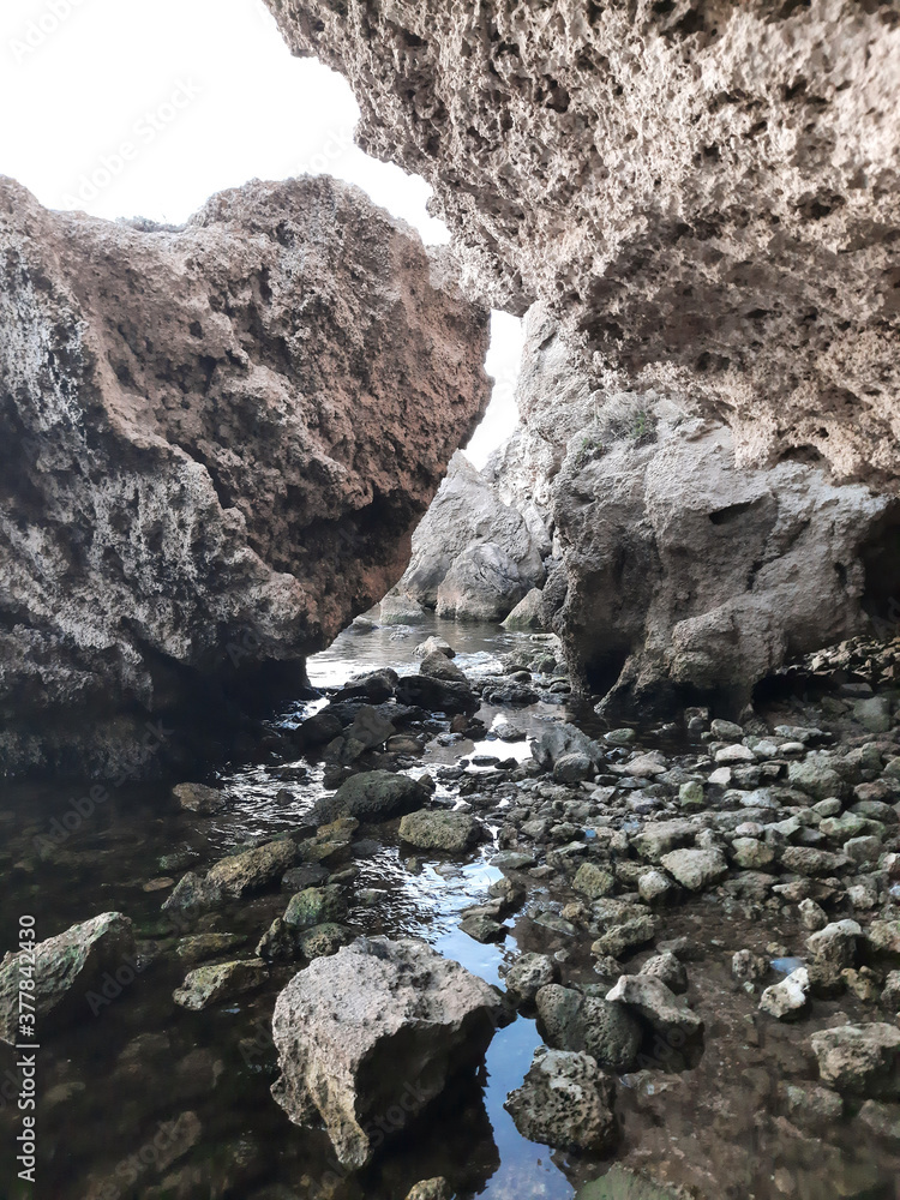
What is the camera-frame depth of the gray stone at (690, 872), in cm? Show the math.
Opposite edges: (661, 864), (727, 864)
Physical size across the view ≈ 37.2 cm
Apparent size = 727 - 661 = 66 px
Focal length ≈ 760 px
Depth = focal length × physical size / apparent size = 760 × 37.2 / 66 = 428.4 cm
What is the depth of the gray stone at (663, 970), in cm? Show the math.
Opposite edges: (644, 963), (687, 987)
Physical size across the view ≈ 22.4 cm
Apparent size = √((687 - 644)² + (987 - 963)²) = 49 px
Depth = focal length × physical size / apparent size = 760 × 22.4 / 49 = 347.4 cm
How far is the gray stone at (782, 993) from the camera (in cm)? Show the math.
Opposite edges: (759, 1008), (808, 975)
Physical size across the view ≈ 25.1 cm
Apparent size = √((808 - 759)² + (1008 - 975)²) = 59 px
Depth = focal length × physical size / apparent size = 760 × 25.1 / 59 = 323.3 cm
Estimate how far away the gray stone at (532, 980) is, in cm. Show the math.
Opposite edges: (550, 955), (511, 995)
Physical size across the view ≈ 25.9 cm
Apparent size = √((550 - 511)² + (995 - 955)²) = 56 px
Depth = focal length × physical size / apparent size = 760 × 25.9 / 56 = 351.5 cm
